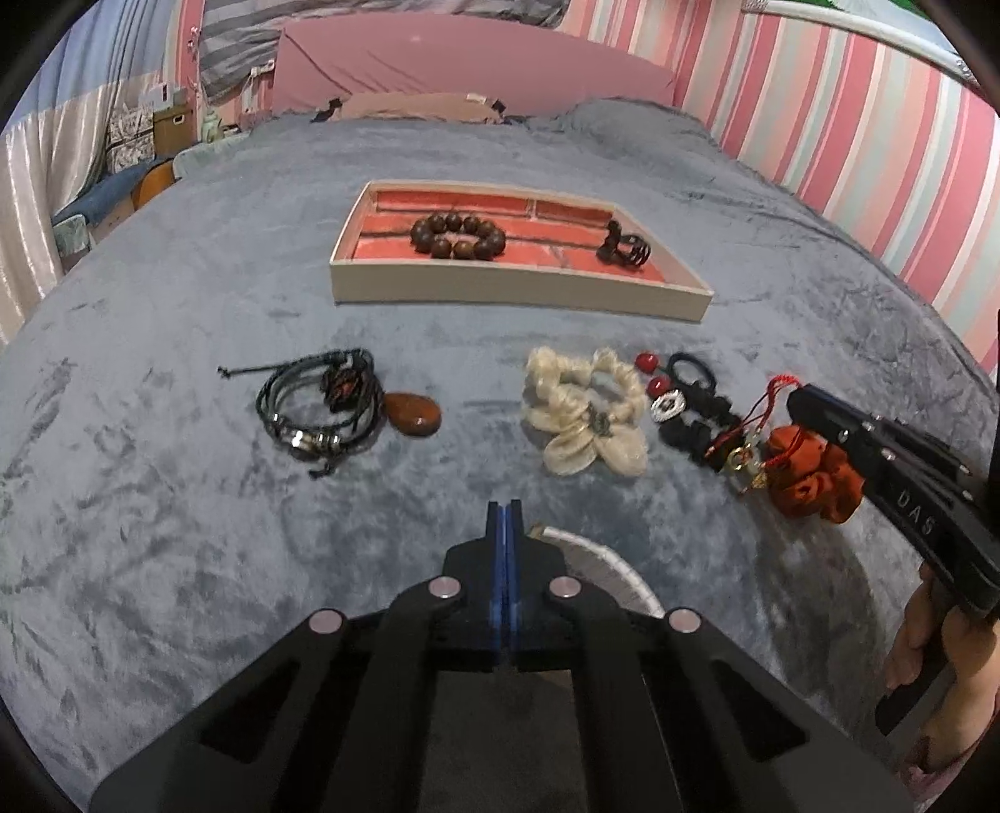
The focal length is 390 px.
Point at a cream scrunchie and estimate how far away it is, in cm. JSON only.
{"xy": [585, 419], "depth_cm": 18.7}
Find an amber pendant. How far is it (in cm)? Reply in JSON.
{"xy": [412, 413], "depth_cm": 19.5}
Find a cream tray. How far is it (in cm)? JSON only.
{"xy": [500, 291], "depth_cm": 27.5}
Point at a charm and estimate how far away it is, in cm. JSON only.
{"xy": [747, 456], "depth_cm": 20.6}
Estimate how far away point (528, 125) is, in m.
1.308
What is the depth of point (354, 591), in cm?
13.5
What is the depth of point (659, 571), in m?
0.158
